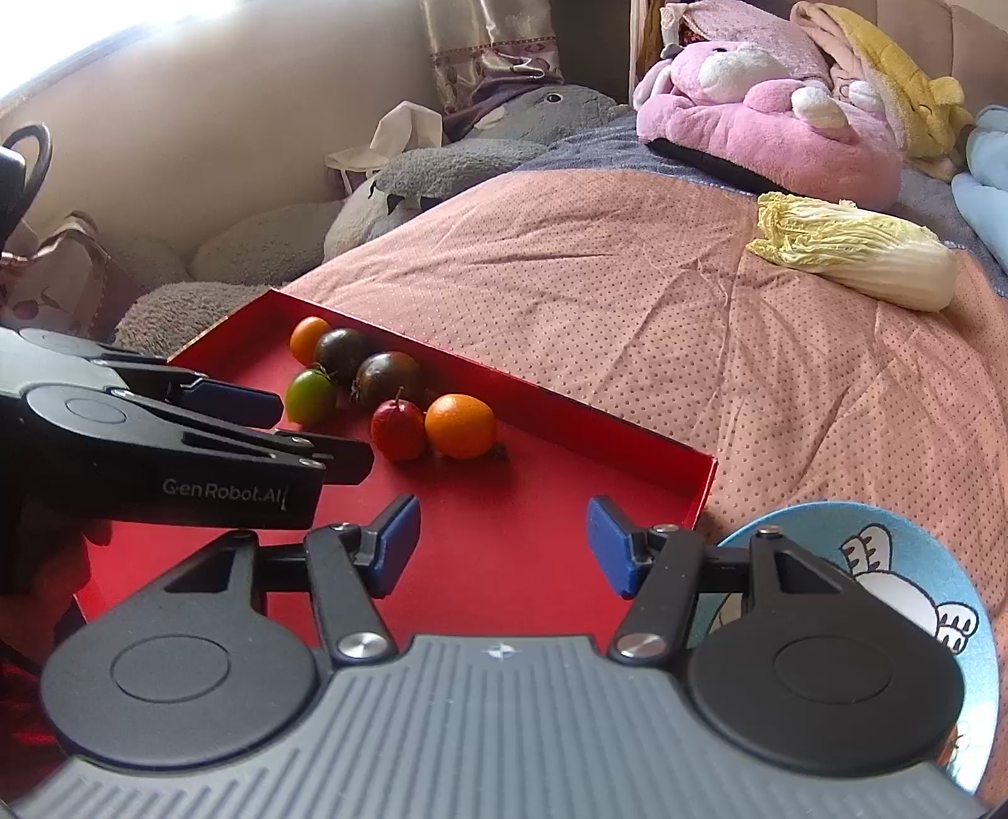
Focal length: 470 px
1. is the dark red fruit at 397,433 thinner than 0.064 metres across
yes
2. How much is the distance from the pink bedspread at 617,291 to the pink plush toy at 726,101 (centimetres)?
about 36.9 centimetres
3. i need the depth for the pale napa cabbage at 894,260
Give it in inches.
about 11.1 inches
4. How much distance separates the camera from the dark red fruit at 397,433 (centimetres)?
about 23.1 centimetres
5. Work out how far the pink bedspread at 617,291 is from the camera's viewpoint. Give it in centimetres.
about 34.2 centimetres
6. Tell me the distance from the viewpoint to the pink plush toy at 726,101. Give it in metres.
about 0.459 metres
